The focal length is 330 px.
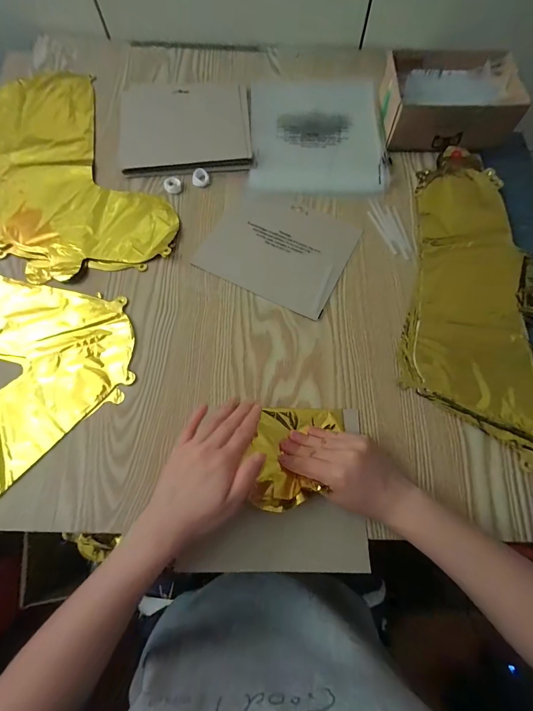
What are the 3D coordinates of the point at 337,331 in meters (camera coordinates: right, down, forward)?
(0.091, -0.030, 0.426)

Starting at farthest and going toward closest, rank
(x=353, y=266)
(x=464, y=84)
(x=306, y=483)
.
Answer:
1. (x=464, y=84)
2. (x=353, y=266)
3. (x=306, y=483)

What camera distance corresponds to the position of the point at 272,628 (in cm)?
31.9

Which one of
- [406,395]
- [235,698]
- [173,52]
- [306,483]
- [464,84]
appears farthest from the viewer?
[173,52]

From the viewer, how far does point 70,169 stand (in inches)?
20.19

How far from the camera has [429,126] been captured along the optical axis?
0.49m

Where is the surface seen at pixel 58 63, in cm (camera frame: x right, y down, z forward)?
(-37.4, -52.4, 59.9)

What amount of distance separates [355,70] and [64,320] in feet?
2.07

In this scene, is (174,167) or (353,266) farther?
(174,167)

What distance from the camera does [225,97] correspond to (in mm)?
556

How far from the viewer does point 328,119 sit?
546 millimetres

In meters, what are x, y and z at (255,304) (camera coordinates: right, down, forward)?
(-0.014, -0.068, 0.440)

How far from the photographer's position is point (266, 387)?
403 mm

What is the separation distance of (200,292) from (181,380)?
0.403 ft

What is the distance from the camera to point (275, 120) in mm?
544

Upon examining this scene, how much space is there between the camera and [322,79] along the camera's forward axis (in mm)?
581

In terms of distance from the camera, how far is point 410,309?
1.418ft

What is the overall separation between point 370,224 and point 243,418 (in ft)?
1.11

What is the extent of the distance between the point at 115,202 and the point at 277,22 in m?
0.48

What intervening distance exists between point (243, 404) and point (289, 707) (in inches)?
9.03

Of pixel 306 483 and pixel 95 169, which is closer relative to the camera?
pixel 306 483

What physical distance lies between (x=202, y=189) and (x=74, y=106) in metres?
0.28

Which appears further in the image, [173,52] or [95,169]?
[173,52]
